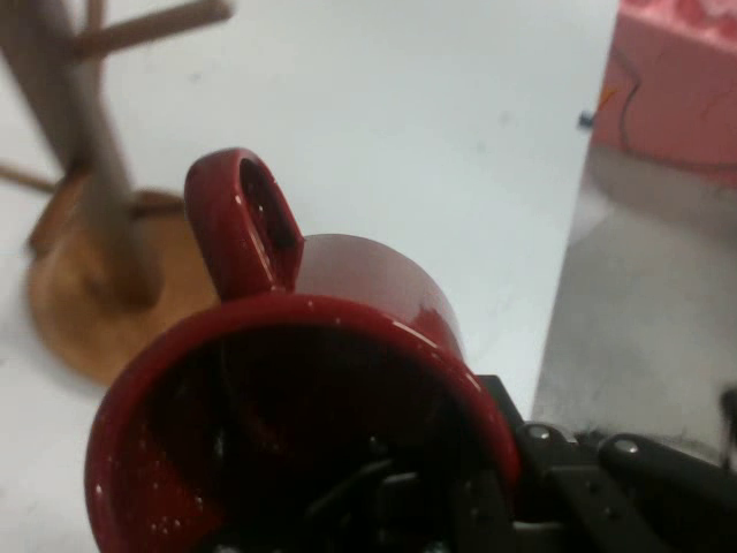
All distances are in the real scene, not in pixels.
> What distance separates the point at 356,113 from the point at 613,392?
about 30.2 in
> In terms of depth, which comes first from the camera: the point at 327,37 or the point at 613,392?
the point at 327,37
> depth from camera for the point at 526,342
about 20.8 in
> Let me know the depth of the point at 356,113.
about 22.6 in
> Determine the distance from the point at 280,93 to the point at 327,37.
about 2.8 in
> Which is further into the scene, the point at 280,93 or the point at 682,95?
the point at 682,95
